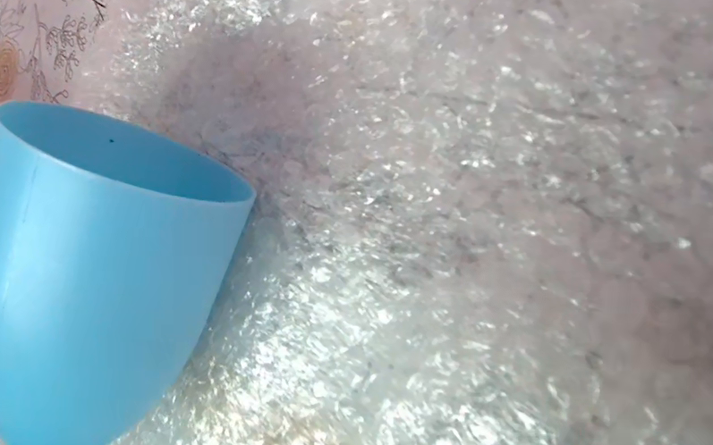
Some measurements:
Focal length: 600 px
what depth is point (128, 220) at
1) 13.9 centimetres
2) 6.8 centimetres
1

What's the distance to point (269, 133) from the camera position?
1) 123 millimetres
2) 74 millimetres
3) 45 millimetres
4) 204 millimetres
4

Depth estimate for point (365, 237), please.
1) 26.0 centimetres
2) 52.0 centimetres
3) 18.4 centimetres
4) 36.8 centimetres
3

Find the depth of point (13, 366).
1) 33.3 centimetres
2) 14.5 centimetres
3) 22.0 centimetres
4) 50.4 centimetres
2

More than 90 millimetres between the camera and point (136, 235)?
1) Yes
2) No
1

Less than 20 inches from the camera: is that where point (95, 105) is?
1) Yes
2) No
1

